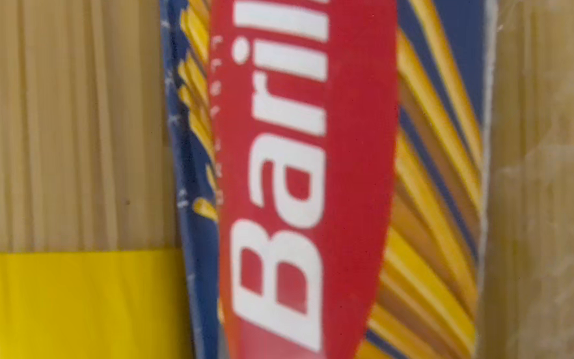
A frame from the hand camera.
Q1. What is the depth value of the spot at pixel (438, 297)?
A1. The spot at pixel (438, 297) sits about 0.059m away.

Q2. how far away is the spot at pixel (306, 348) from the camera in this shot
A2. Approximately 0.058m.

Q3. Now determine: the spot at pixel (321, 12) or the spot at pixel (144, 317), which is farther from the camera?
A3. My answer is the spot at pixel (144, 317).

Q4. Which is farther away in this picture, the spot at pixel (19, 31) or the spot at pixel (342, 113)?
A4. The spot at pixel (19, 31), by depth.

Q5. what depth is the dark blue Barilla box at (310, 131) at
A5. I'd estimate 0.062m.

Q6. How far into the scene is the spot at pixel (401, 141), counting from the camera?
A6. Roughly 0.061m.

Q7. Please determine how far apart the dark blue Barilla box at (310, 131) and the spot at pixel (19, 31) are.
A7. It's about 0.073m.

